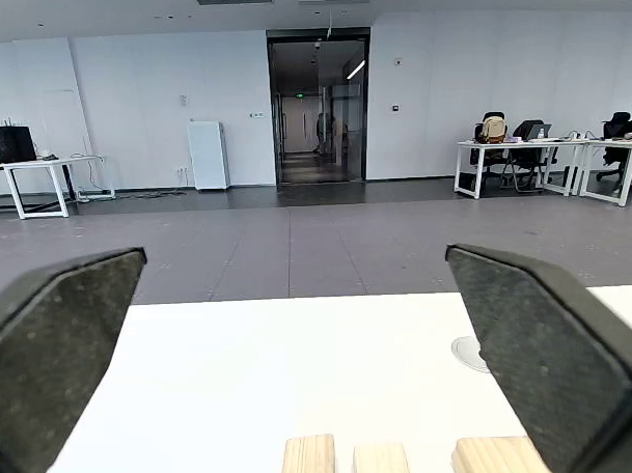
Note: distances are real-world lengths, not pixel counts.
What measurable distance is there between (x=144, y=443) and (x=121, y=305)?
0.262m

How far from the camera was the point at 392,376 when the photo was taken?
34.2 centimetres

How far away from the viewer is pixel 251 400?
31.2cm

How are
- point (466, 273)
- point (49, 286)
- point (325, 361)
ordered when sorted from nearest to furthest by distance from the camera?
point (49, 286) < point (466, 273) < point (325, 361)

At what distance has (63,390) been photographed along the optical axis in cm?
6.1

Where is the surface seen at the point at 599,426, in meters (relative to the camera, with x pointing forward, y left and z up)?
(0.046, -0.043, -0.029)

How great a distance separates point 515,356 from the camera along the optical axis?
0.066 metres

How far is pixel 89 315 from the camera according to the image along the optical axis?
71 millimetres

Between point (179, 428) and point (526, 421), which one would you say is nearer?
point (526, 421)

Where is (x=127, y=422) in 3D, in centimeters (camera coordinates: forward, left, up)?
(28.8, 17.7, -17.5)

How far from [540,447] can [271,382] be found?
0.316 meters

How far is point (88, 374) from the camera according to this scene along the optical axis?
0.069 m

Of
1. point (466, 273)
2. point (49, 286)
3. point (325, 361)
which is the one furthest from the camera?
point (325, 361)

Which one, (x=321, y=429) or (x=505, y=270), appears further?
(x=321, y=429)

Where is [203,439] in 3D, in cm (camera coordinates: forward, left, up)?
(27.0, 9.8, -17.8)

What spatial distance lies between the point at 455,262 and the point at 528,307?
1.14 inches

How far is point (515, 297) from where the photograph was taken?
66mm

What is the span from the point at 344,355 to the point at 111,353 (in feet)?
1.092

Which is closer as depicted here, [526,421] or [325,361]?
[526,421]

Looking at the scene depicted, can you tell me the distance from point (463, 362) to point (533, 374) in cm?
34.6

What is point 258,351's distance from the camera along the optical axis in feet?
1.278

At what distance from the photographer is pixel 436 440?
263mm

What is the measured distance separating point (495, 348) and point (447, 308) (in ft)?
1.441
